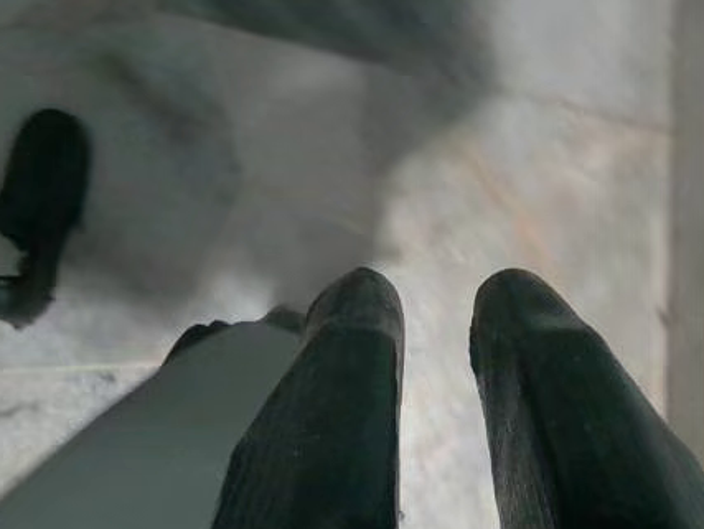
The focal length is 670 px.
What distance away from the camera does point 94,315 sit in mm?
631

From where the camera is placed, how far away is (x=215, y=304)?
24.91 inches

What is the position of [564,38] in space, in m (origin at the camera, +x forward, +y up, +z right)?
(0.630, 0.218, 0.205)

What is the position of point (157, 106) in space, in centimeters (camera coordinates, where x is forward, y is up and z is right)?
(62.3, 14.8, -18.2)

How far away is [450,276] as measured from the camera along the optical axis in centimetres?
63.7

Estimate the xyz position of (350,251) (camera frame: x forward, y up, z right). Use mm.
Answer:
(634, 13, -2)

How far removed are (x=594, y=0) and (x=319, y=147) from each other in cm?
30.2

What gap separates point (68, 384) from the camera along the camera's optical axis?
63.2cm

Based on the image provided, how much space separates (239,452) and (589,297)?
627 millimetres

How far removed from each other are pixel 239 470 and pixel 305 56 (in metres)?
0.60

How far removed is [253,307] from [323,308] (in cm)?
55.4

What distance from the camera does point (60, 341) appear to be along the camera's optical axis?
2.071 ft

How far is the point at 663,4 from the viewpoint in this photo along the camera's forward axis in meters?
0.63

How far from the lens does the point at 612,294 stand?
0.64 meters

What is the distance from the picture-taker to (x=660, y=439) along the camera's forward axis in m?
0.06

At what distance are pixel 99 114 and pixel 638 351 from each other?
0.56 metres

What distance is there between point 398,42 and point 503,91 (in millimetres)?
111

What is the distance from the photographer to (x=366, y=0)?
0.62m
